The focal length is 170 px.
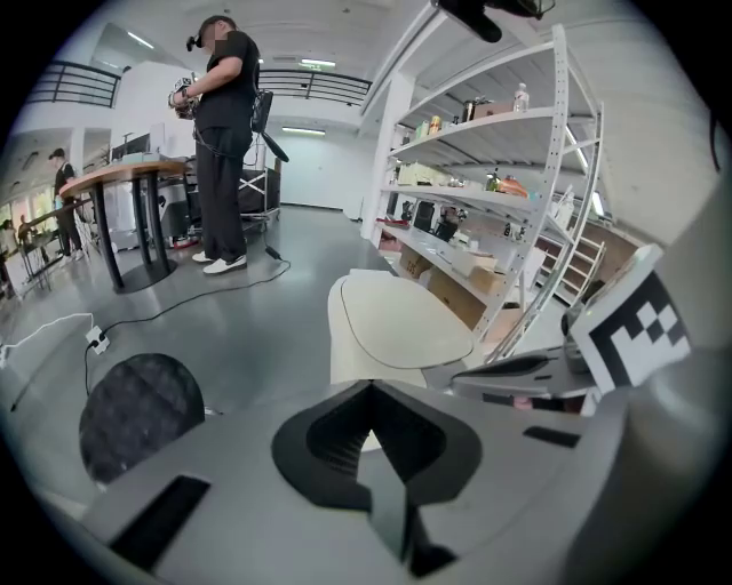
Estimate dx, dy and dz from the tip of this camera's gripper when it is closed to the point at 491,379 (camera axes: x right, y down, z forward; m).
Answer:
(0.094, 0.018, 0.008)

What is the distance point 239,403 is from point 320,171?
5.248 metres

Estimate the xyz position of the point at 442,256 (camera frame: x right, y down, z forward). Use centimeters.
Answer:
(45.0, -23.6, 101.0)

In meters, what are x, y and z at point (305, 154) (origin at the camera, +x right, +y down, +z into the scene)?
(-1.671, -3.706, 3.687)

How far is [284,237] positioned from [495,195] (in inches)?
77.14

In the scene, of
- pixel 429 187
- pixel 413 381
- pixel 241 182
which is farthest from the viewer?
pixel 241 182

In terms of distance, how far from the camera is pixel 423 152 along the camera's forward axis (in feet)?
4.209

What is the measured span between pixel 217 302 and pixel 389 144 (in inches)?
87.51

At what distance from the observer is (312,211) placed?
3787 mm

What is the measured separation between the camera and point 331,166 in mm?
4007

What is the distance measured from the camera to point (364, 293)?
0.303 metres

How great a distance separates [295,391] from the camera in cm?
50.3

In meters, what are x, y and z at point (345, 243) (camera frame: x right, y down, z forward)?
(-0.267, -0.584, 1.933)

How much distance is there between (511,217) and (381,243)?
1.664 meters

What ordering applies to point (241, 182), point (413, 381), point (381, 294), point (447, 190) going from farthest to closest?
point (241, 182) → point (447, 190) → point (381, 294) → point (413, 381)

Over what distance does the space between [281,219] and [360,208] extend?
9.363 ft

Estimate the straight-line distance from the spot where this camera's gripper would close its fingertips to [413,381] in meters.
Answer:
0.076

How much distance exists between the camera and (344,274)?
127.1 centimetres

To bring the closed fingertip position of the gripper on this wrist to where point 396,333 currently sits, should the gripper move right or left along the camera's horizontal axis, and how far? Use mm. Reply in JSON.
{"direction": "right", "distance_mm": 28}

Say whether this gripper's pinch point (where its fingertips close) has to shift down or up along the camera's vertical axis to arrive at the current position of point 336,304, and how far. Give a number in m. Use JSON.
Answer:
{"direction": "up", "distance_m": 0.037}

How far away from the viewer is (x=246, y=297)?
32.81 inches

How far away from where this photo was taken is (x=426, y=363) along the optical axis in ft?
0.618

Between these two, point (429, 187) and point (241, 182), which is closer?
point (429, 187)

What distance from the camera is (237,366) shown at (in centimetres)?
51.1

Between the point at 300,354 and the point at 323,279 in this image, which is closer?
the point at 300,354

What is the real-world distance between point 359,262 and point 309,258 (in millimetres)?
440

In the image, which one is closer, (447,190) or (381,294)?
(381,294)
